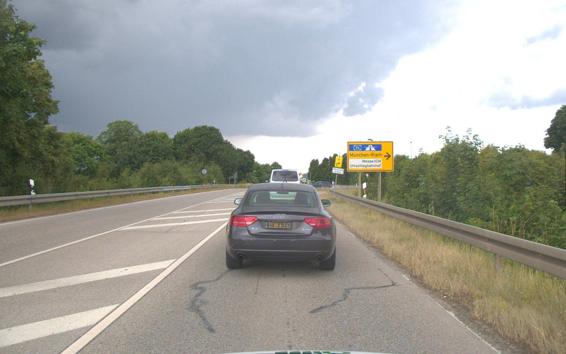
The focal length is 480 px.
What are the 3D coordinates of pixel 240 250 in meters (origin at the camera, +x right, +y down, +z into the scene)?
(-0.70, 1.07, 6.99)

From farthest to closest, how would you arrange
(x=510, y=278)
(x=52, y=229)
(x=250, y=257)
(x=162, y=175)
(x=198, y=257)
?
(x=162, y=175)
(x=52, y=229)
(x=198, y=257)
(x=250, y=257)
(x=510, y=278)

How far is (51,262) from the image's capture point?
27.7 ft

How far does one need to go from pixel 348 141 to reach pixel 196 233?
13.7 meters

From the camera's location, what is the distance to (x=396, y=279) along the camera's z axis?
286 inches

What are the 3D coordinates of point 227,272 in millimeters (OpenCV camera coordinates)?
(-958, 1486, 7566)

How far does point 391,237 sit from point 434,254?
96.8 inches

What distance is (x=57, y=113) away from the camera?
90.0ft

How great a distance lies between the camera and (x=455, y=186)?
14.9m

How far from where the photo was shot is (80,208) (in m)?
20.9

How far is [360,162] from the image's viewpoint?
2477cm

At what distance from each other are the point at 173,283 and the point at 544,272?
483cm

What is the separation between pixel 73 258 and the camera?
862 centimetres

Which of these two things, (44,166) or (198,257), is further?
(44,166)

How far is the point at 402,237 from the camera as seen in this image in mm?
10445

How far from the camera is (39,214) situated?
17.3 meters

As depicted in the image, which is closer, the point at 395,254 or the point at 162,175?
the point at 395,254

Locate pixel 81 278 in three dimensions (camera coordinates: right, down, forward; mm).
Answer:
(-3066, 1477, 7074)

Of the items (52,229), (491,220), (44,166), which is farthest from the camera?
(44,166)

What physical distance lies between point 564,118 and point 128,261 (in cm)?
3053

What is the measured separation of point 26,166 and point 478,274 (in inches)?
860

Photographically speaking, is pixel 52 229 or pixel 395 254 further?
pixel 52 229

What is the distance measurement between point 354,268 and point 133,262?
3855 millimetres
